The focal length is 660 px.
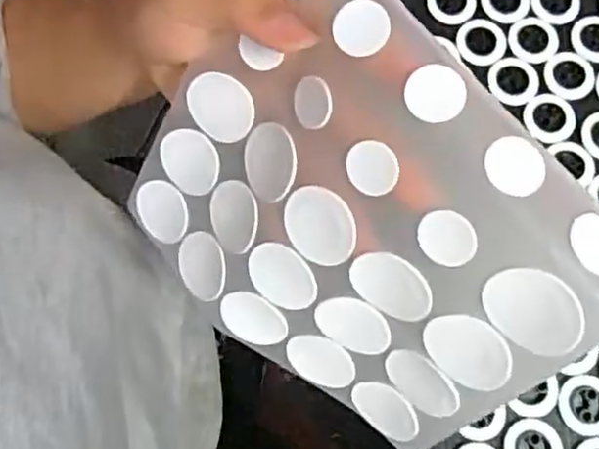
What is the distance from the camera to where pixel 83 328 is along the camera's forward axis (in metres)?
0.308

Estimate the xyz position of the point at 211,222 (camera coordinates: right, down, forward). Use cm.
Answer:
(-3.6, -0.2, 26.7)

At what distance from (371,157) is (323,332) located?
0.267 ft

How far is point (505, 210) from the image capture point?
0.191m

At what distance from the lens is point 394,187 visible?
0.205 m

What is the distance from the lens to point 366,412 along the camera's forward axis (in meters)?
0.278

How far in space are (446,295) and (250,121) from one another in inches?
3.70

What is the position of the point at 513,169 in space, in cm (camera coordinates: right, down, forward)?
(6.1, -1.7, 19.1)

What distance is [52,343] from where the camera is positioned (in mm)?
289

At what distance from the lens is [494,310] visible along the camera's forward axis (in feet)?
0.669

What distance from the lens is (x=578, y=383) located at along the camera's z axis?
1.160 feet

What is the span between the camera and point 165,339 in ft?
1.398

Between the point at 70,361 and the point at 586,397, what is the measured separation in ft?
0.829

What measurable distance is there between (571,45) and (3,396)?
34.2 centimetres

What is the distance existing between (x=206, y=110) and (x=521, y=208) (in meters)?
0.121

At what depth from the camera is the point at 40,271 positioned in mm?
285

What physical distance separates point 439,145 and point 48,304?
0.609 feet

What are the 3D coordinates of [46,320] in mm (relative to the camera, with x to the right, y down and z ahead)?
(-109, 39, 287)
